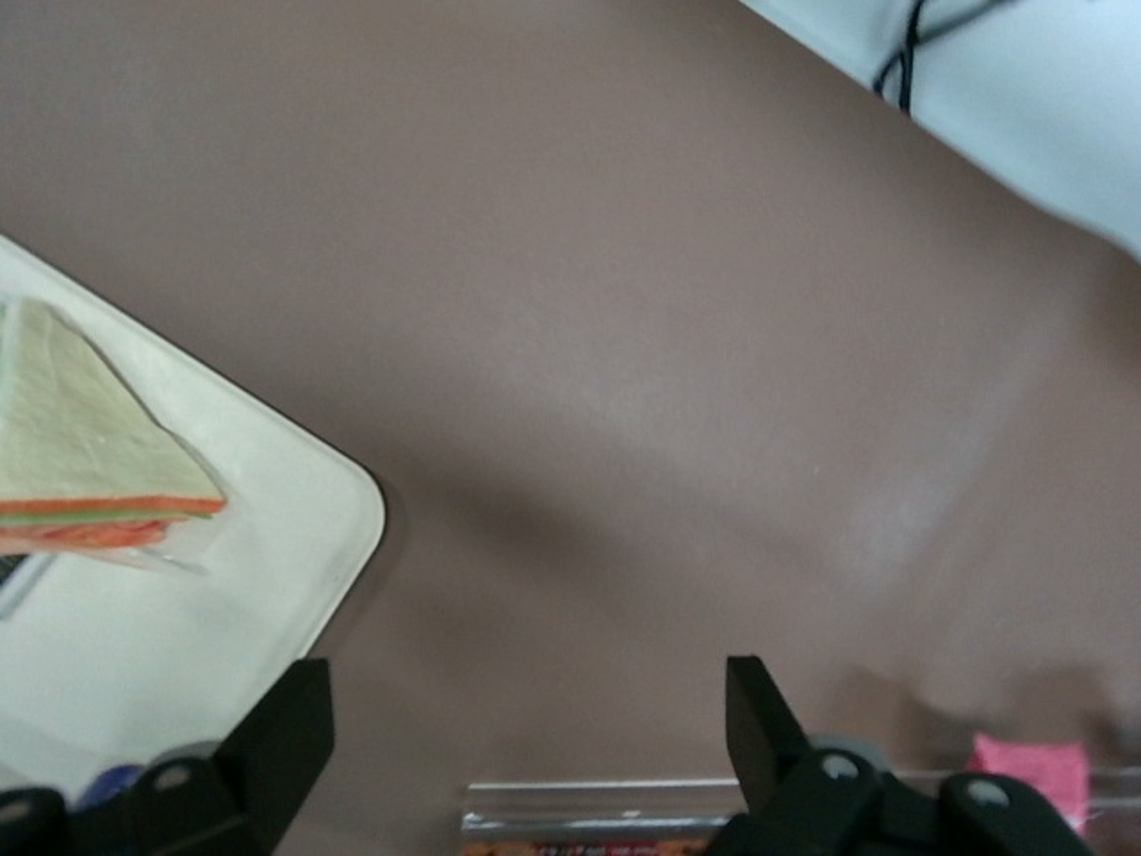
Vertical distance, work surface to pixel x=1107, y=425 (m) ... 0.000
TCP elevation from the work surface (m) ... 0.236
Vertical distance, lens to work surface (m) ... 0.390
